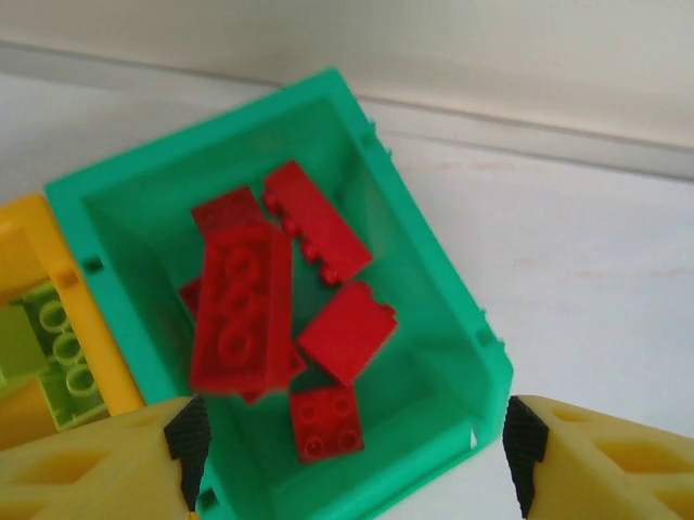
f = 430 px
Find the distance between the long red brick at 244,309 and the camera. 16.7 centimeters
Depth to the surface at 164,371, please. 14.5 centimeters
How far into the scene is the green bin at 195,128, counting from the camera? 15.9 centimeters
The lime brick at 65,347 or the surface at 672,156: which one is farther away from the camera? The surface at 672,156
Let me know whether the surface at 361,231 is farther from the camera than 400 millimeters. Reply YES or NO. NO
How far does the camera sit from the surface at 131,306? 14.7 centimeters
